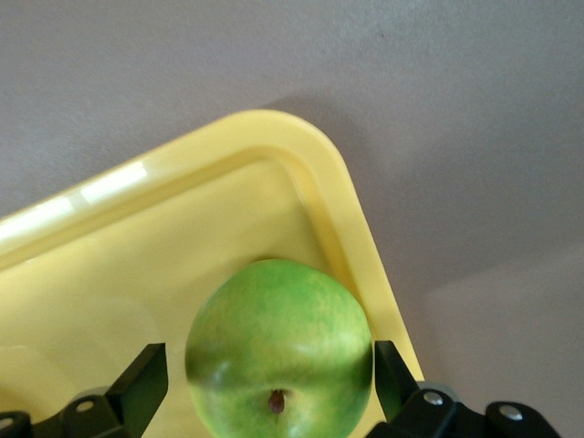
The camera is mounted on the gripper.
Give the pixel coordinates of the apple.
278,347
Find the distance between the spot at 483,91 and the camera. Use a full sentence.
From the lens, the spot at 483,91 is about 0.161 meters away.
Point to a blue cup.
I don't see any blue cup in this image.
